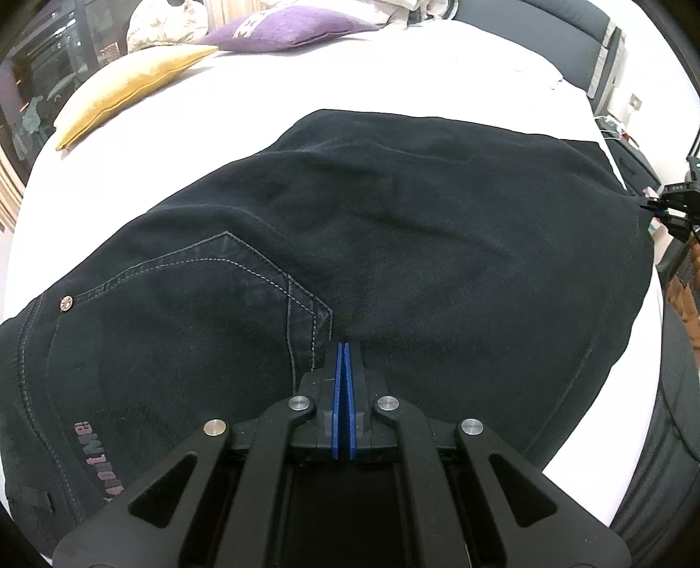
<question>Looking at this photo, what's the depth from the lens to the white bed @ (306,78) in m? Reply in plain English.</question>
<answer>Looking through the camera, the white bed @ (306,78) is about 0.37 m away.</answer>
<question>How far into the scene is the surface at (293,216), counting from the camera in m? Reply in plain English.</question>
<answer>The depth at the surface at (293,216) is 0.17 m.</answer>
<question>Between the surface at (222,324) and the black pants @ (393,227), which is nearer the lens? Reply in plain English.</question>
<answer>Weighing the black pants @ (393,227) against the surface at (222,324) for camera distance, the nearer is the surface at (222,324).</answer>
